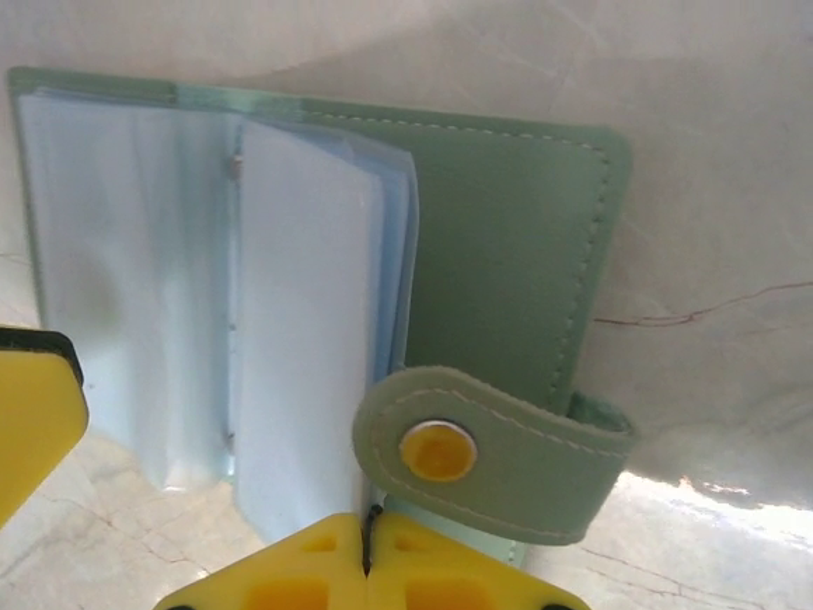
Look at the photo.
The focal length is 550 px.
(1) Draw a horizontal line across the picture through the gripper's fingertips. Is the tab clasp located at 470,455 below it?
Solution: No.
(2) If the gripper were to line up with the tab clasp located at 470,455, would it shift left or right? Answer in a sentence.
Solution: To reach the tab clasp located at 470,455, the hand has to go right.
